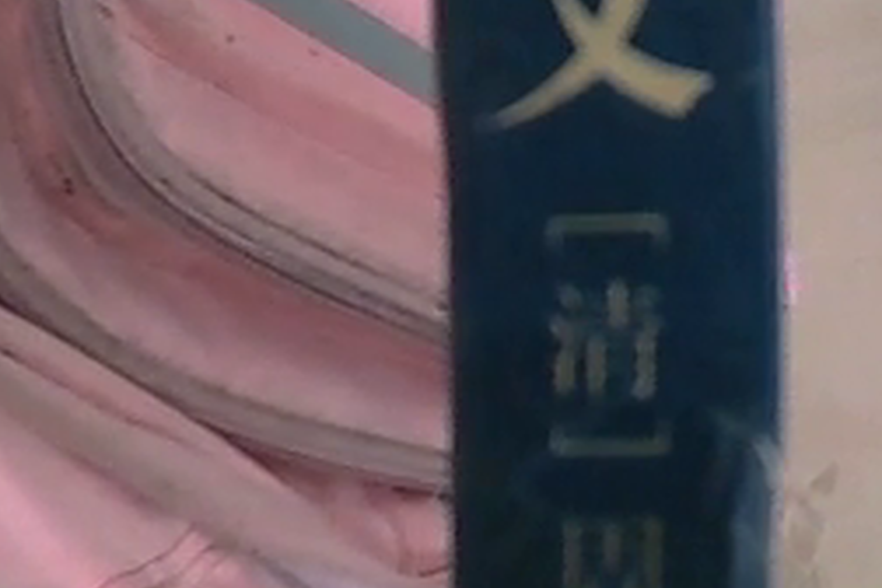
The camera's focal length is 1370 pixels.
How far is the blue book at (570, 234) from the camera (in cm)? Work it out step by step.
Physical size ≈ 1.1 cm
Edge pixels: (454, 236), (779, 231)
Apparent size = √((779 - 454)² + (236 - 231)²) = 325 px
Distance = focal length · physical size / apparent size = 1370 · 1.1 / 325 = 4.6 cm
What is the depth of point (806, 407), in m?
0.62
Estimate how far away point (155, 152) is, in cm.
24.1
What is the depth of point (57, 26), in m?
0.23
